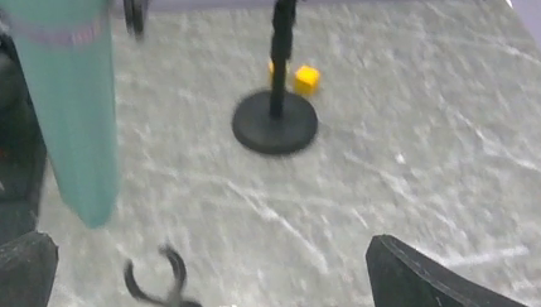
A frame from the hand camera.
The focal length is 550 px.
depth excess of point x=167, y=111 over point x=86, y=291:
17.6 cm
Distance (point x=43, y=228, point x=66, y=36):
47.9 cm
point x=43, y=228 depth:
59.1 cm
depth reading for point x=381, y=156:
69.0 cm
distance from camera to point x=276, y=89:
66.3 cm
further back: point x=256, y=153 or point x=66, y=36:
point x=256, y=153
